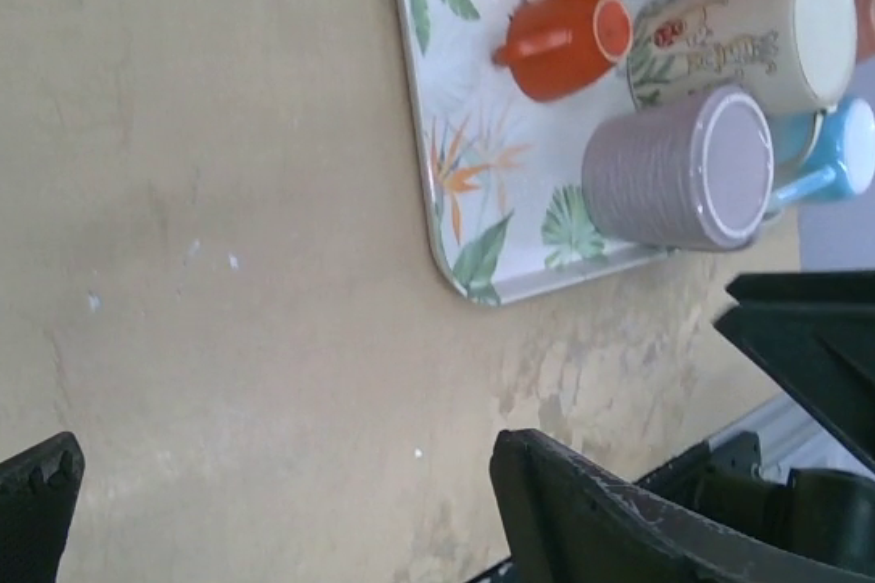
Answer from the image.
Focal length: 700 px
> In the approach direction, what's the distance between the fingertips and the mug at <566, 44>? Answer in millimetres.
315 millimetres along the approach axis.
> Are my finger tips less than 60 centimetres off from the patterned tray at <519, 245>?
yep
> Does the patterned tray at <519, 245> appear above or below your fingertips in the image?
In the image, the patterned tray at <519, 245> is above the fingertips.
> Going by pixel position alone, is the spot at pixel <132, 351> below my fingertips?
Nope.
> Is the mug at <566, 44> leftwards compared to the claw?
nope
